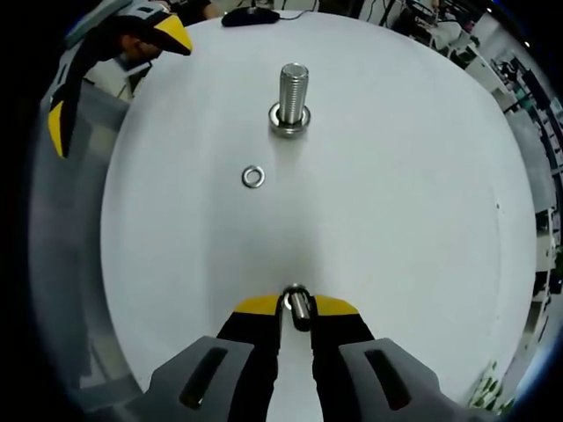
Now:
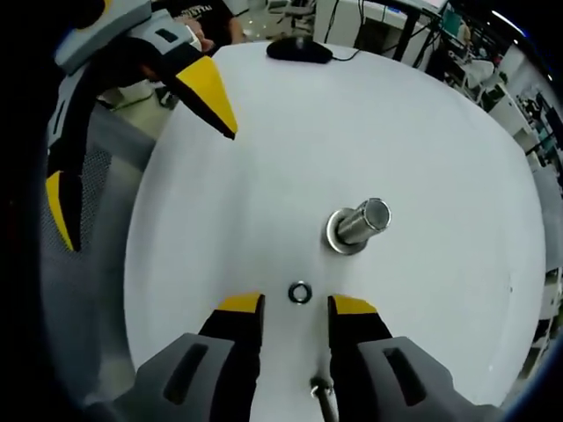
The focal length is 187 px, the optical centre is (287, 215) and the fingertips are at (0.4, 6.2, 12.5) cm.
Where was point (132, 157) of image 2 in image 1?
[108, 122]
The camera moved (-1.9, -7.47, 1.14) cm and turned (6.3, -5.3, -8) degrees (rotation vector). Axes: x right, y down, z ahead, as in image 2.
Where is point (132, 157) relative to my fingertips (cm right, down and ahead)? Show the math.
Same point in image 1: (108, 122)
Lens distortion: too large to triangulate
Depth by eye ~ 17.3 cm
Right of the camera ~ -20.3 cm
Down from the camera ~ -7.5 cm
From the fingertips = (right, down, depth) - fingertips = (-20.3, -7.5, 17.3) - (0.4, 6.2, 12.5) = (-20.7, -13.7, 4.8) cm
Between the fingers? no
